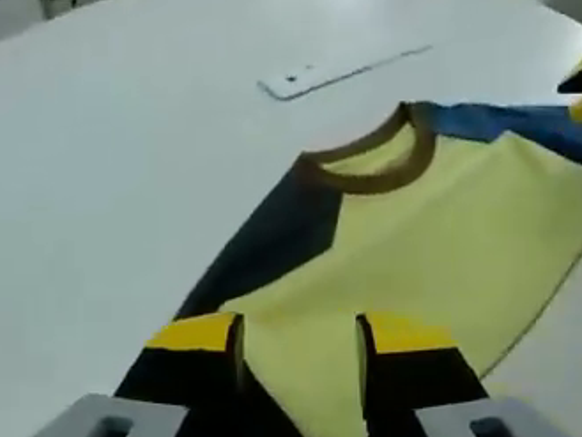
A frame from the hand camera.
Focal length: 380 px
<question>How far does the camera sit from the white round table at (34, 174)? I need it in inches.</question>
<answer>12.3</answer>
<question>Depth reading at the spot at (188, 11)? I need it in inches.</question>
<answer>22.0</answer>
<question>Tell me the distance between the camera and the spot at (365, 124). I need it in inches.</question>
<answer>13.5</answer>
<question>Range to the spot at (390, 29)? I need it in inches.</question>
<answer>19.0</answer>
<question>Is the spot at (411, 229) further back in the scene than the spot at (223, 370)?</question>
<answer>yep</answer>
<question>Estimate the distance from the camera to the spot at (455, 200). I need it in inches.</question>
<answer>10.9</answer>
